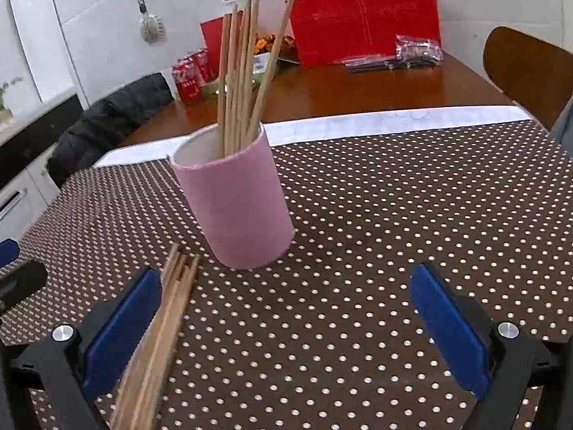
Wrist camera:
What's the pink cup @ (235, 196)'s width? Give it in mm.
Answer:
76
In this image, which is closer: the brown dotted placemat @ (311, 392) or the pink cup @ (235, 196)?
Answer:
brown dotted placemat
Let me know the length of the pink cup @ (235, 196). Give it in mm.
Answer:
135
